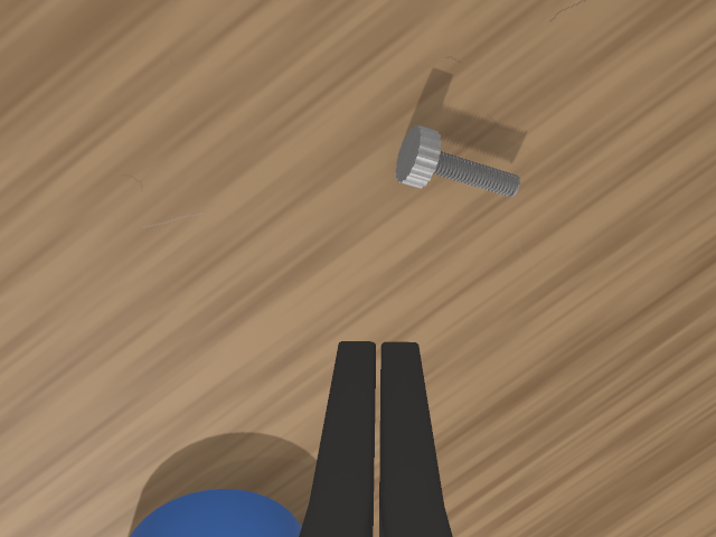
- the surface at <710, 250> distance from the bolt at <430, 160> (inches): 4
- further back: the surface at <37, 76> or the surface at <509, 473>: surface at <509, 473>
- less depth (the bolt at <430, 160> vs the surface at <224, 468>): bolt at <430, 160>
